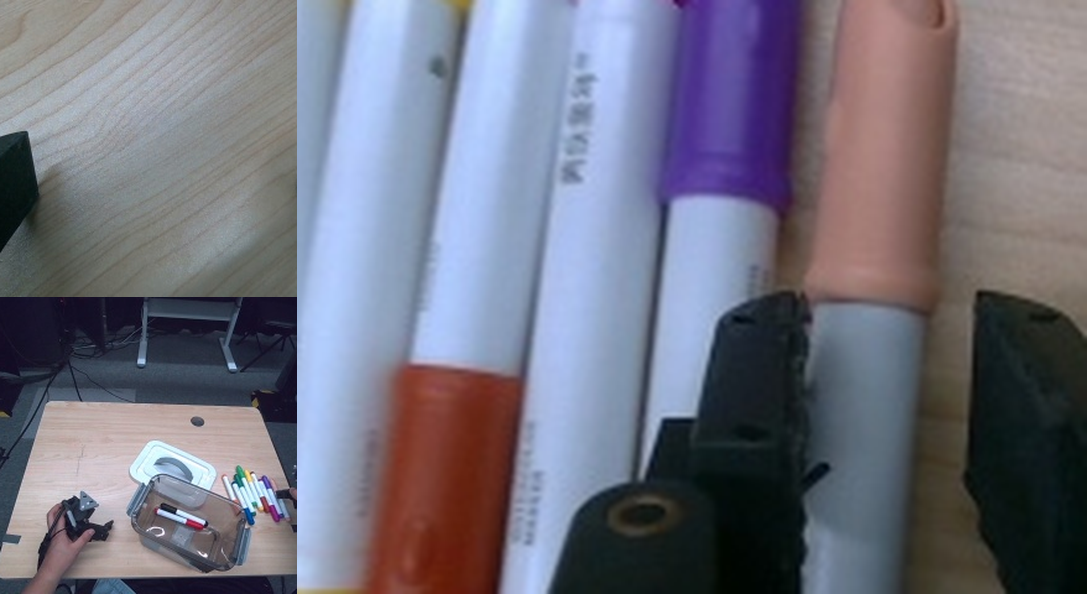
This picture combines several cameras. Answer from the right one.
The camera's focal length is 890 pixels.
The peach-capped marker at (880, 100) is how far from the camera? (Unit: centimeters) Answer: 10.7 centimeters
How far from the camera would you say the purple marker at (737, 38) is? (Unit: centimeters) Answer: 11.7 centimeters
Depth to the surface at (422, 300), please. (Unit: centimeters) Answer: 12.3 centimeters
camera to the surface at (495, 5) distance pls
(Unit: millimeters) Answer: 127 millimeters
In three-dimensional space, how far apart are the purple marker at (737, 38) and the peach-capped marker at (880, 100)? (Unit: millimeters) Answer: 22 millimeters
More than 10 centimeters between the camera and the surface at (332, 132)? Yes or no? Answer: yes
